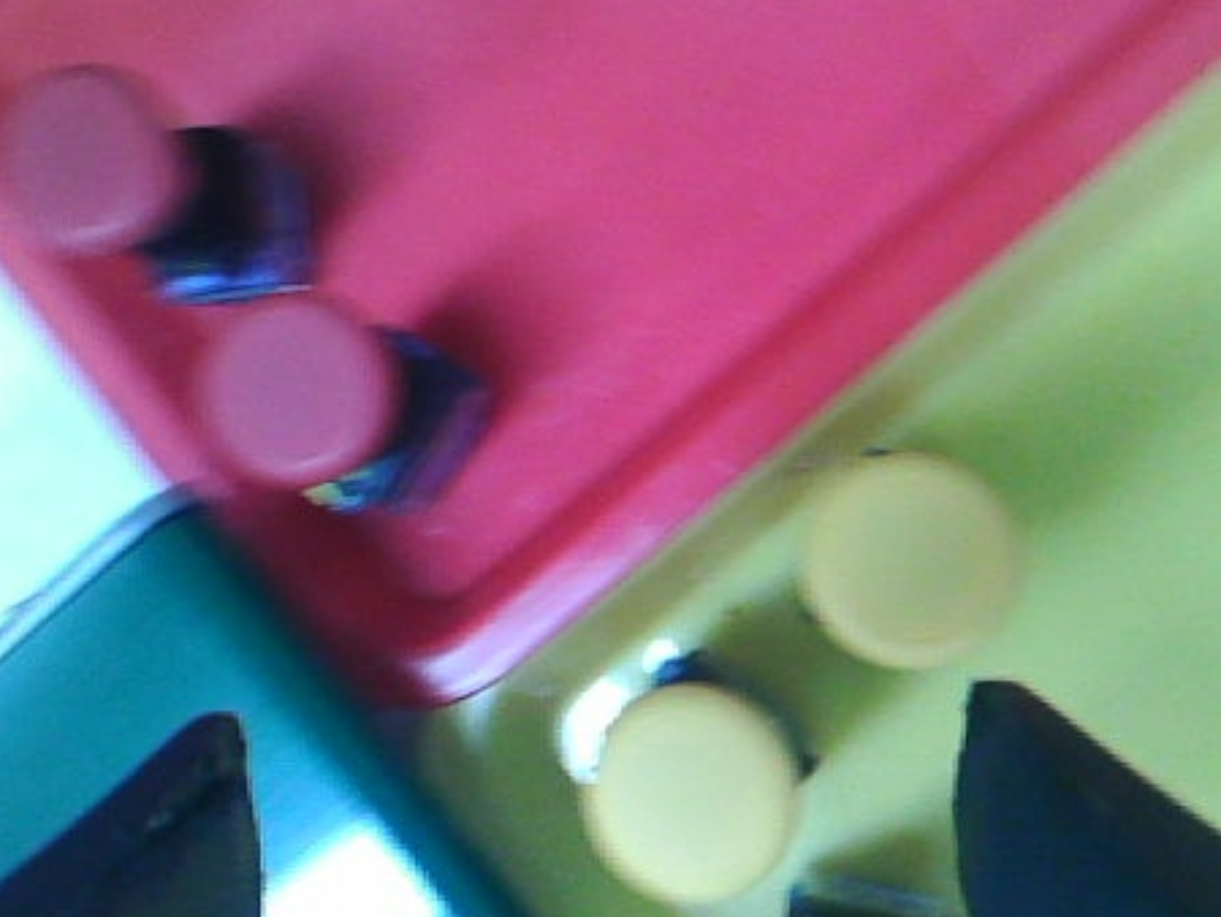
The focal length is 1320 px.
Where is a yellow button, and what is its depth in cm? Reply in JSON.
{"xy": [910, 541], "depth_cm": 23.6}
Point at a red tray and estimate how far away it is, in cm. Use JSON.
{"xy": [663, 112], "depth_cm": 32.2}
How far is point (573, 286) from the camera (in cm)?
32.3
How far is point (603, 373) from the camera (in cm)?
32.0
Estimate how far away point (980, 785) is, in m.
0.11
